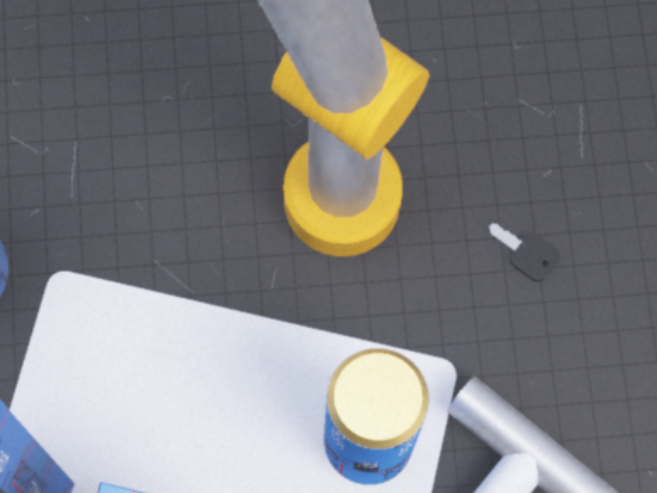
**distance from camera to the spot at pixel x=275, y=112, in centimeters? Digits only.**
103.0

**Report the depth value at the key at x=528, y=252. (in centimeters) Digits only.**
100.2

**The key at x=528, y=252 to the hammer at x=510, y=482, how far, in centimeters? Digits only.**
14.7

